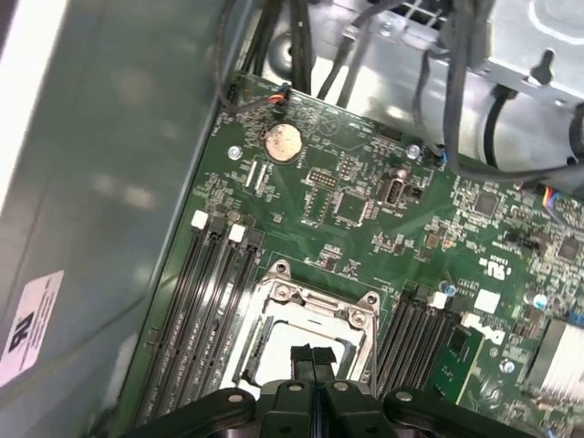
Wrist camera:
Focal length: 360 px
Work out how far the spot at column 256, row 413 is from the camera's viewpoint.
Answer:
Close to 4.1 inches.
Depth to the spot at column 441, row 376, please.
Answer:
Roughly 8.0 inches from the viewpoint.
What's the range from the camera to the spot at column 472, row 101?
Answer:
Approximately 8.7 inches.
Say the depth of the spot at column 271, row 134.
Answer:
It's roughly 7.8 inches from the lens.
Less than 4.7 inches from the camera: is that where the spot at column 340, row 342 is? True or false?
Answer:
False.
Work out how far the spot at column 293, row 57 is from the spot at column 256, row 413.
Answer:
The distance is about 7.4 inches.
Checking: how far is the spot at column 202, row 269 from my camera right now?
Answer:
Approximately 8.1 inches.
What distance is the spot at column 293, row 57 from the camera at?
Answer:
Its depth is about 8.3 inches.
